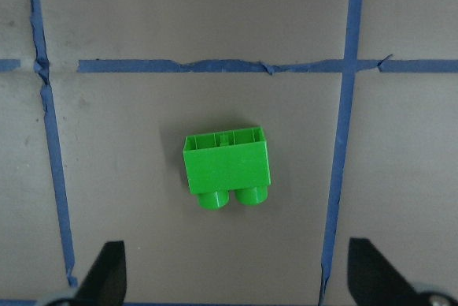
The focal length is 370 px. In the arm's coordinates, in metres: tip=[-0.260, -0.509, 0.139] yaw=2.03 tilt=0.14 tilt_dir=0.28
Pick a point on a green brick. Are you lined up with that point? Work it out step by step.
Green brick: pixel (226, 171)
Going straight down, the gripper lands at: (227, 155)
Offset right in the picture ≈ -0.001 m
Offset up in the picture ≈ -0.013 m
Picture right, in the arm's axes = (cos(yaw), sin(yaw)) = (cos(2.03), sin(2.03)) = (-0.443, 0.896)
Picture up, in the arm's axes = (-sin(yaw), cos(yaw)) = (-0.896, -0.443)
Move = offset right × picture right + offset up × picture up = -0.001 × (-0.443, 0.896) + (-0.013) × (-0.896, -0.443) = (0.012, 0.005) m
Target = tip + move = (-0.260, -0.509) + (0.012, 0.005) = (-0.248, -0.504) m
Length of the move = √(0.012² + 0.005²) = 0.013 m
Lined up (within 0.02 m)? 0.013 < 0.02, so yes
